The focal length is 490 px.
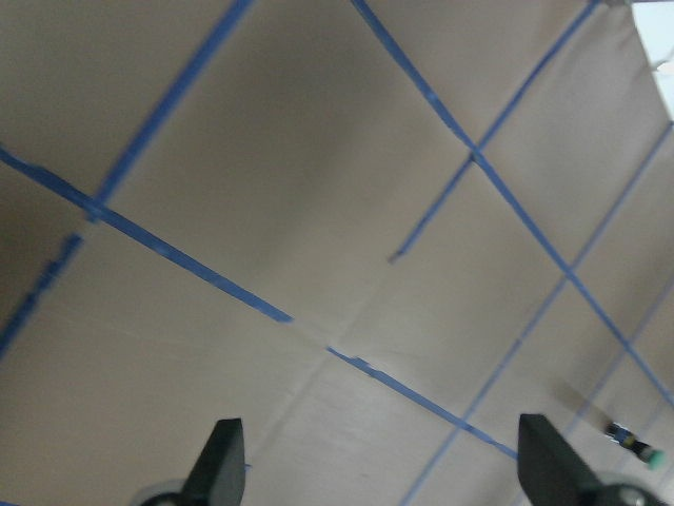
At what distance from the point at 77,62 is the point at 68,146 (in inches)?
2.05

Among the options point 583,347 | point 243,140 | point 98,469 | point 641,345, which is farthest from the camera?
point 641,345

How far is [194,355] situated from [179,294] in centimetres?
5.9

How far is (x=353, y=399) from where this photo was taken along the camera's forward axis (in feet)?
1.71

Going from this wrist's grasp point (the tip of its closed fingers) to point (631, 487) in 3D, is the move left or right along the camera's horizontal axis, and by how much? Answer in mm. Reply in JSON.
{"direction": "right", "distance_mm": 50}

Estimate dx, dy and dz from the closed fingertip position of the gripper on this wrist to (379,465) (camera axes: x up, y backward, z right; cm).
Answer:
(-19.2, -41.9, 3.5)

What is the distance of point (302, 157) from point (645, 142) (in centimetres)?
46.5

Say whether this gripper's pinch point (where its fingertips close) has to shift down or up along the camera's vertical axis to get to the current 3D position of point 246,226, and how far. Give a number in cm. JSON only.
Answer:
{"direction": "up", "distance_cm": 8.1}

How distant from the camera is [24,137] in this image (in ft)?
0.99

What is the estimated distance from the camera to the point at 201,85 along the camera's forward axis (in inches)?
13.45

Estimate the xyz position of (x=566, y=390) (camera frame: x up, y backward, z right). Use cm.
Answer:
(-20.2, -72.8, 33.7)

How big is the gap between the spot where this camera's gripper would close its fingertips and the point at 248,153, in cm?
26.6

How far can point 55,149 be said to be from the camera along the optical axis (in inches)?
12.33

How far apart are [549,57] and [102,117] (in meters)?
0.41

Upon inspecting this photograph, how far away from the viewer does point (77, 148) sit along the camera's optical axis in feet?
1.05

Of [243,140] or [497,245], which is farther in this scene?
[497,245]

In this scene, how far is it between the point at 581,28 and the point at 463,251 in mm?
252

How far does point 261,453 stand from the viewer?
0.49 meters

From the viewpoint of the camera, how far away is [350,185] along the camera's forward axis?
1.400ft

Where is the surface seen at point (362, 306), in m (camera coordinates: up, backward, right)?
(-0.051, -0.482, 0.023)

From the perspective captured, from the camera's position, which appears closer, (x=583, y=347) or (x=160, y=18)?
(x=160, y=18)

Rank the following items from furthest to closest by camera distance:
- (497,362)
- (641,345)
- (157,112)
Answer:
(641,345), (497,362), (157,112)

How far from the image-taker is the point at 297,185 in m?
0.40

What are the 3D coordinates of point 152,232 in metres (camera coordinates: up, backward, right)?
(0.017, -0.361, -0.139)

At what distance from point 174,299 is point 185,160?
0.363 feet

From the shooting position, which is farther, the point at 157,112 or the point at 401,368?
the point at 401,368

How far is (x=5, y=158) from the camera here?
30.3 centimetres
